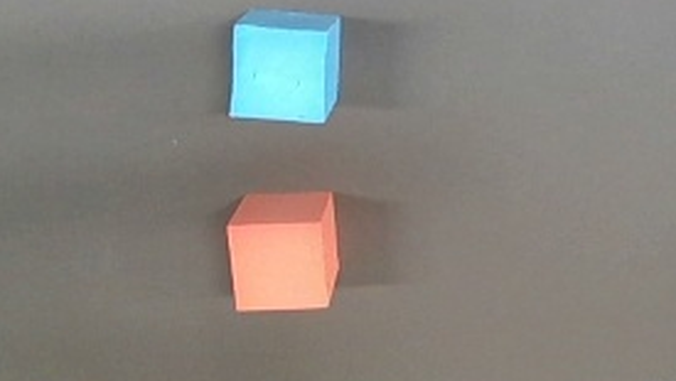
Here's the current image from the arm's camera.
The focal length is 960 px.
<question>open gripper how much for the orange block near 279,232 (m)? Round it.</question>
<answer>0.07</answer>
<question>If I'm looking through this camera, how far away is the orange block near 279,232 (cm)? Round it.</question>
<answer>62</answer>
